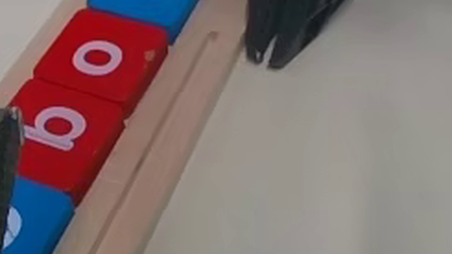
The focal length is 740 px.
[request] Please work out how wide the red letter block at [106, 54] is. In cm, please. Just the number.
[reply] 3.1
